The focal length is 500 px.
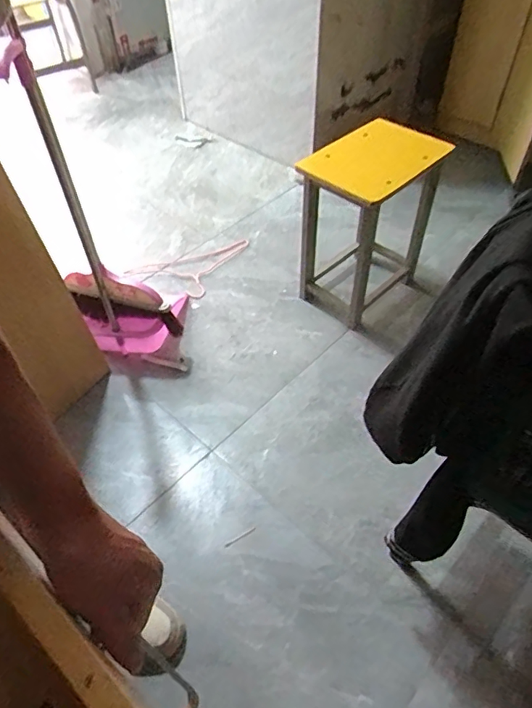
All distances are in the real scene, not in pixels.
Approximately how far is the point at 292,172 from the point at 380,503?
124.2cm

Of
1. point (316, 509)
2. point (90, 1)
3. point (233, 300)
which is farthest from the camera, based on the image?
point (90, 1)

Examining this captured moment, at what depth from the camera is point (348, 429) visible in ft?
3.75

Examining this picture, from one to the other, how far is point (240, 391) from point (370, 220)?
0.51 m

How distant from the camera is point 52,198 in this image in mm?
962

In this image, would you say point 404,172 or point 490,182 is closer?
point 404,172

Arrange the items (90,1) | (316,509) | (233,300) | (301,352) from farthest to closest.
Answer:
(90,1), (233,300), (301,352), (316,509)

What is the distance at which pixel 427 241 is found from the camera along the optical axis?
164.5 cm

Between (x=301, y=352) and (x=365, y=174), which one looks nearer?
(x=365, y=174)

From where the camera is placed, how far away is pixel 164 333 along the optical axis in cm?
125.0

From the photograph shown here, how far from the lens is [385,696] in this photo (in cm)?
81.8

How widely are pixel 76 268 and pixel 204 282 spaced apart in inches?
17.95

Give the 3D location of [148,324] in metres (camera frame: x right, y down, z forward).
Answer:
(-0.286, -0.072, 1.224)

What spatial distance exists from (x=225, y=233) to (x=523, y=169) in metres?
1.08

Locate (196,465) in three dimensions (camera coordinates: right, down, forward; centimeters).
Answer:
(-15.2, 24.5, 110.1)

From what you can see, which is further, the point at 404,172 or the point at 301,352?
the point at 301,352

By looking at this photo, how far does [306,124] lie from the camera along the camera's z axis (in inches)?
66.55

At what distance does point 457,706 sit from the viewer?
0.80 meters

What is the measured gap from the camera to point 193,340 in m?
1.32

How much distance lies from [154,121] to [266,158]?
0.58 metres

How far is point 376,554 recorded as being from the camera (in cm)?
97.8

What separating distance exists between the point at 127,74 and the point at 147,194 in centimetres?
108.9

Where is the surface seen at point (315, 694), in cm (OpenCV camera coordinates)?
(8.2, 56.3, 82.8)
